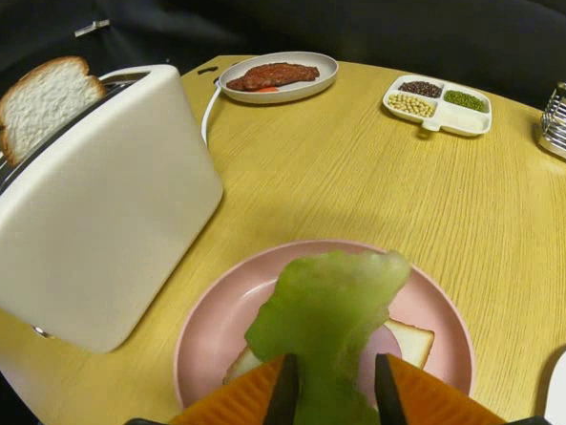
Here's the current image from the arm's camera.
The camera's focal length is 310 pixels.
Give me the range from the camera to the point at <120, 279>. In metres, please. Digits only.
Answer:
0.205
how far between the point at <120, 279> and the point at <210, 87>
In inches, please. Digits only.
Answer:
18.8
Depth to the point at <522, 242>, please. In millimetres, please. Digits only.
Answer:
239
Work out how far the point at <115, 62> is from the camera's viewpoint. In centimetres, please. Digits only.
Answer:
69.8
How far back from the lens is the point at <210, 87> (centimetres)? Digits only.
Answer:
55.2
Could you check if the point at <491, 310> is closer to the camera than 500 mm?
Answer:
yes
